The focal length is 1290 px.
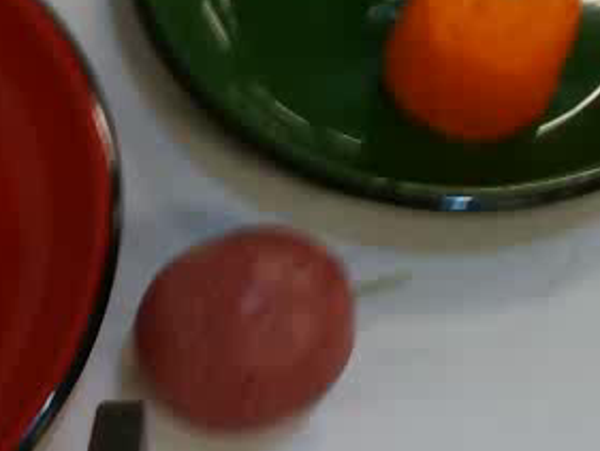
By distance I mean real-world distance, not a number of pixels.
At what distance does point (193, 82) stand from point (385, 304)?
0.10 metres

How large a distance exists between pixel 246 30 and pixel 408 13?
0.210ft

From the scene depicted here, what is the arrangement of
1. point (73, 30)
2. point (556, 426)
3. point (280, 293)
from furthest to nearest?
point (73, 30) > point (556, 426) > point (280, 293)

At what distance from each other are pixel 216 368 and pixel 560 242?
13.7cm

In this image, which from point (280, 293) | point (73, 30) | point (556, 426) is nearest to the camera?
point (280, 293)

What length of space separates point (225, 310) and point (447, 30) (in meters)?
0.12

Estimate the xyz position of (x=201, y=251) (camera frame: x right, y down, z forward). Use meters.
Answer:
(-0.029, 0.008, 0.385)

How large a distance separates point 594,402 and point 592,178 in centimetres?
7.1

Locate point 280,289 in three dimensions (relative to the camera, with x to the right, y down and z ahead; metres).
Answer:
(-0.006, 0.019, 0.373)

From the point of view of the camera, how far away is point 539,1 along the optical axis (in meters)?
0.42

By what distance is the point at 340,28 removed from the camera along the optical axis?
47.2cm

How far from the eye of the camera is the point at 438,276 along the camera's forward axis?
17.05 inches

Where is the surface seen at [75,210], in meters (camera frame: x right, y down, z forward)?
(-0.072, -0.005, 0.414)

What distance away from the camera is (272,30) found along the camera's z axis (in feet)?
1.54

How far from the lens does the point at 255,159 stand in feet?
1.47

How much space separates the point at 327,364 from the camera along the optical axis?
37.7 centimetres

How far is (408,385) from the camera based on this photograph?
0.42 meters

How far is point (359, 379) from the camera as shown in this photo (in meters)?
0.41

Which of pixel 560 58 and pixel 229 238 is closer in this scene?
pixel 229 238

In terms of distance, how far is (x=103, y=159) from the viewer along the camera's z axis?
16.17 inches

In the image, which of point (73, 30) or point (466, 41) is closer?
point (466, 41)

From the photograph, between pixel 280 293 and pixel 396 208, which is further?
pixel 396 208

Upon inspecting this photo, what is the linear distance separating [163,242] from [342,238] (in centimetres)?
6.0
